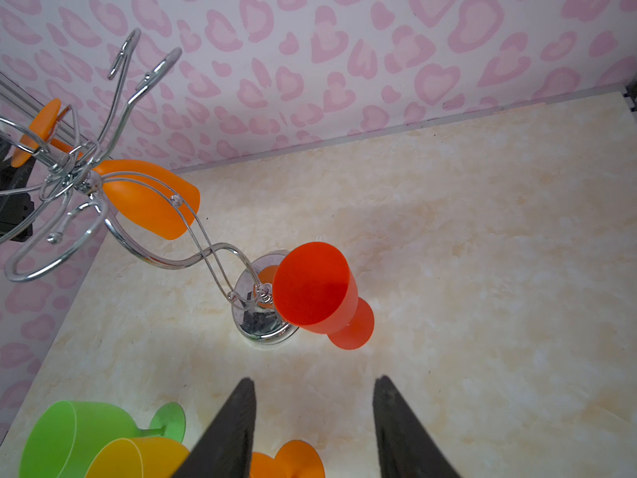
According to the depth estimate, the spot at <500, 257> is 14.7in from the camera.
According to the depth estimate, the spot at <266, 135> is 25.0in from the camera.
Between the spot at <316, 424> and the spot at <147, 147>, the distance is 29.9in.
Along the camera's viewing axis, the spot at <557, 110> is 17.4in out.
